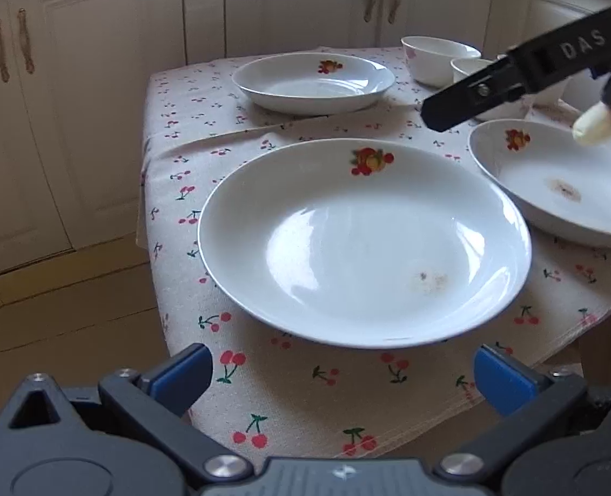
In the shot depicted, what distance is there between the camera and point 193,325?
0.651 feet

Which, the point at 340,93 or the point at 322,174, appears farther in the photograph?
the point at 340,93

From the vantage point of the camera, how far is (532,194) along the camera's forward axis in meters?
0.280

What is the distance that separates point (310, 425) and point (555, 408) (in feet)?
0.351

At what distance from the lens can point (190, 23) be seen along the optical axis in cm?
72.4

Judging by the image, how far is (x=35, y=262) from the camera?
2.910 ft

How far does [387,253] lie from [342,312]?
0.173 feet

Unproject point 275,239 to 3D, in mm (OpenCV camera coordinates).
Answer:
(-18, -5, 238)

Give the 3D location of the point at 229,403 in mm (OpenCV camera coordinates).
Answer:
(-34, 67, 164)

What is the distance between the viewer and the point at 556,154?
322 millimetres

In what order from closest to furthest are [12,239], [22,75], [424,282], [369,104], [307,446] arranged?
[307,446] < [424,282] < [369,104] < [22,75] < [12,239]

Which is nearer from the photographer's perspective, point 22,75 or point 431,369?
point 431,369

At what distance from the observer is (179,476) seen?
53 millimetres

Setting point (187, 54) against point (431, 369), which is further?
point (187, 54)

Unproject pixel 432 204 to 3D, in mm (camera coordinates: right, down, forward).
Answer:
(85, -30, 261)

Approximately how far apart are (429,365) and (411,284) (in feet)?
0.164

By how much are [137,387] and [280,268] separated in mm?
134

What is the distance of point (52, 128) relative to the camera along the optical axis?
2.385 ft

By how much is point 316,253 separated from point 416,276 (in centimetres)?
5.8

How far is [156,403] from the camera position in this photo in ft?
0.283

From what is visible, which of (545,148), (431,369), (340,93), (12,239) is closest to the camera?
(431,369)

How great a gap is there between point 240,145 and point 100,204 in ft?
2.283

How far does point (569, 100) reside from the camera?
0.813m
